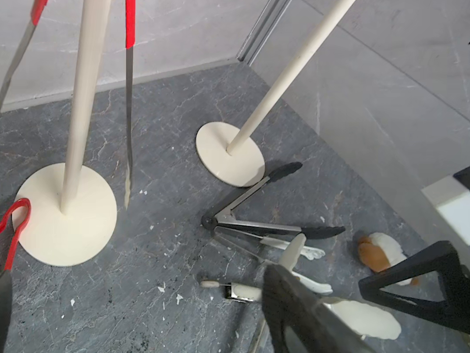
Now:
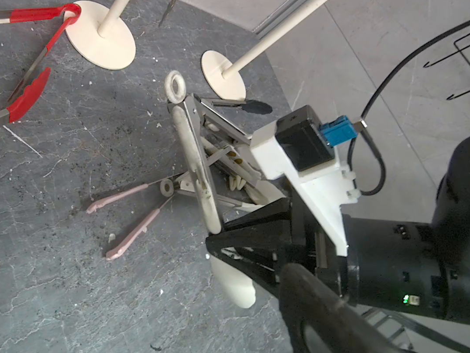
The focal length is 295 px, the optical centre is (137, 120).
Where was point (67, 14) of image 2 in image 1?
[16, 214]
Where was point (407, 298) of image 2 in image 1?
moved
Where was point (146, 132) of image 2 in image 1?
[167, 326]
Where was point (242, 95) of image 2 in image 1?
[261, 163]
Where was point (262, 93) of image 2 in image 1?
[279, 138]
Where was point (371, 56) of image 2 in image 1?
[390, 44]
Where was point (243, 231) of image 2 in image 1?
moved
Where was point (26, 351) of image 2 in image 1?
out of view
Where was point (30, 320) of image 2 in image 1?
out of view
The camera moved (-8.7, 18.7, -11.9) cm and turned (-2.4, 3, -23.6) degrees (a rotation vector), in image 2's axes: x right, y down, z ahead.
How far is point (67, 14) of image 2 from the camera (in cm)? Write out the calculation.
Match in image 1: (16, 214)
Lens distortion: small, but non-square pixels can throw off triangulation
Depth by eye ≈ 49.1 cm
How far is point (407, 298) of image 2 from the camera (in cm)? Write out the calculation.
Match in image 1: it moved, so can't triangulate
Depth by eye ≈ 19.2 cm
